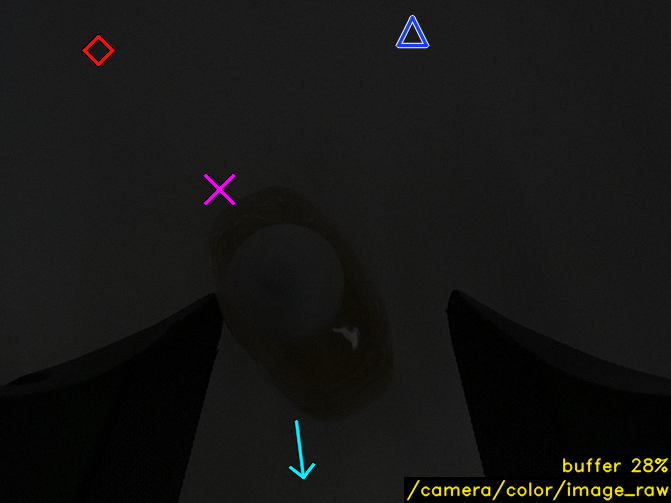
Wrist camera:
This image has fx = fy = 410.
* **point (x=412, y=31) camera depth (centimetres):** 33.4
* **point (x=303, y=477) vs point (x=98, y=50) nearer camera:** point (x=303, y=477)
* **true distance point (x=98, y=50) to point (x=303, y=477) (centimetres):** 36.0
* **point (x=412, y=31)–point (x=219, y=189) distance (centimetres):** 20.3
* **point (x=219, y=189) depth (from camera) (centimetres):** 30.3
